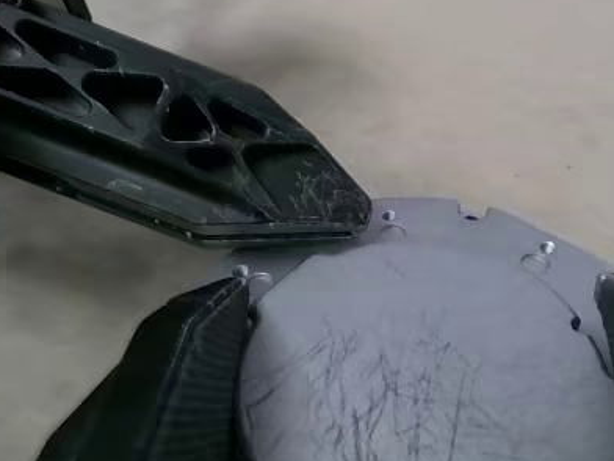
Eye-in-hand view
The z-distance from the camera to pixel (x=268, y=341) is 9.7 centimetres.
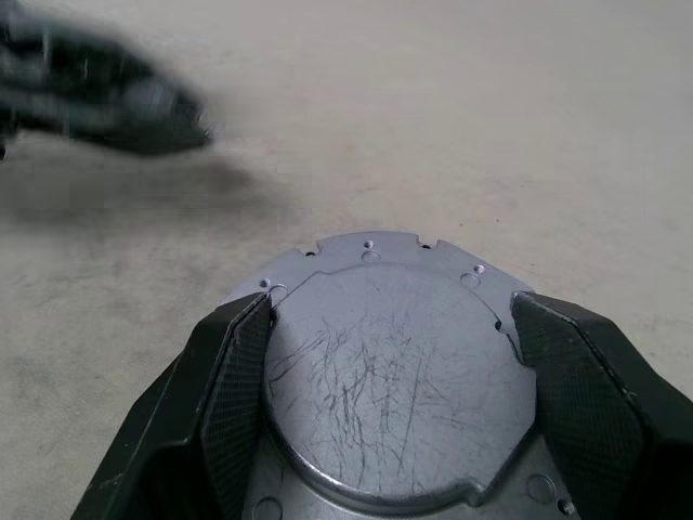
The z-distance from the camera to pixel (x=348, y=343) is 9.6 centimetres.
